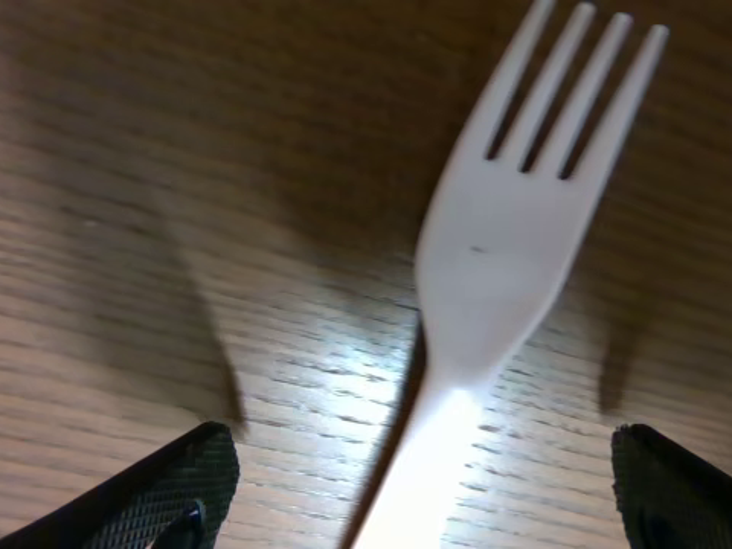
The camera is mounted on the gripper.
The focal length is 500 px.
ok so the point at (x=92, y=365) and the point at (x=488, y=43), which one is further away from the camera in this shot
The point at (x=92, y=365) is farther.
Say the depth of the point at (x=369, y=526).
Close to 11.2 cm.
What's the z-distance of the point at (x=64, y=414) from the camera?
Close to 10.6 cm.
What distance separates the point at (x=432, y=458) from the camera?
It's about 10.2 cm away.
